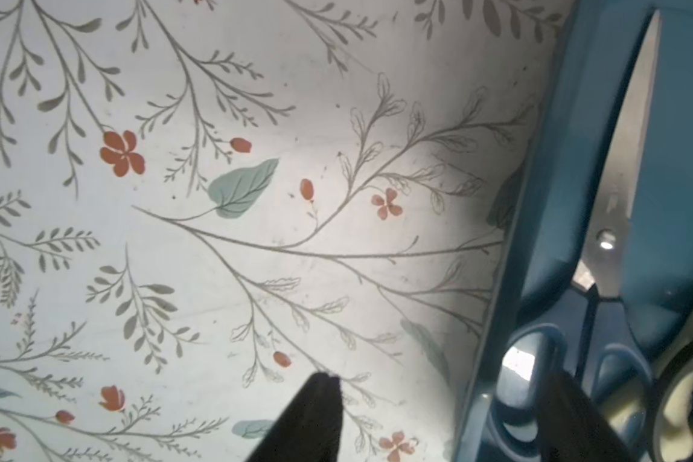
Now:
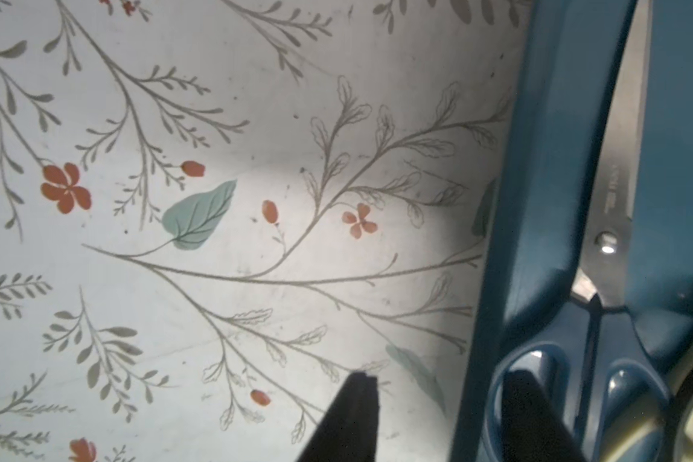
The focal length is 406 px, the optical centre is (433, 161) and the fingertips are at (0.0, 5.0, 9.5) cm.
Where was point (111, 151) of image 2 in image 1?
[167, 123]
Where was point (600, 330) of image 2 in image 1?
[596, 316]
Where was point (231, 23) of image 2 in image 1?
[287, 18]
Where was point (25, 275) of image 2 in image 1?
[76, 229]
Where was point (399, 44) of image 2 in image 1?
[436, 49]
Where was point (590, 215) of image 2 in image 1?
[593, 214]
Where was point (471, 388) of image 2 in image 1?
[484, 364]
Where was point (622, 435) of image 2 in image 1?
[610, 412]
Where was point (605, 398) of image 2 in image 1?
[596, 378]
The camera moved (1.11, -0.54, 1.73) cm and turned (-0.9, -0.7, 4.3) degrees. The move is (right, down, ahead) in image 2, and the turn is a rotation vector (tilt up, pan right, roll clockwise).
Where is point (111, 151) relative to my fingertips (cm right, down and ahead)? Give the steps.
Match in image 1: (167, 123)
Lens distortion: small
Without the rotation = (167, 123) rotated by (0.9, 0.7, -4.3) degrees = (171, 137)
Disparity in x = 171 - 111 = 60 px
Pixels from centre = 171 - 433 = -262 px
Depth = (focal length * move right - pixels from centre * move ahead) / disparity = (406 * 1.11 - (-262) * 1.73) / 60 = (450.66 - (-453.26)) / 60 = 903.92 / 60 = 15.1 cm
Right of the camera = (x - centre x) * depth / focal length = (111 - 433) * 15.1 / 406 = -12.0 cm
Down from the camera = (y - centre y) * depth / focal length = (151 - 161) * 15.1 / 406 = -0.4 cm
Offset = (right, down, depth) - fingertips = (-12.0, -0.4, 15.1) - (0.0, 5.0, 9.5) = (-12.0, -5.4, 5.6) cm
Between the fingers? no
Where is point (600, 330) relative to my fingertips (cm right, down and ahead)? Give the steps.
Match in image 1: (596, 316)
Lens distortion: small
Without the rotation = (596, 316) rotated by (0.9, 0.7, -4.3) degrees = (612, 297)
Disparity in y = 297 - 330 = -33 px
Pixels from centre = 297 - 161 = 136 px
Depth = (focal length * move down - pixels from centre * move ahead) / disparity = (406 * (-0.54) - 136 * 1.73) / (-33) = (-219.24 - 235.28) / (-33) = -454.52 / (-33) = 13.8 cm
Right of the camera ~ 5.7 cm
Down from the camera ~ 5.4 cm
Offset = (right, down, depth) - fingertips = (5.7, 5.4, 13.8) - (0.0, 5.0, 9.5) = (5.7, 0.4, 4.3) cm
Between the fingers? no
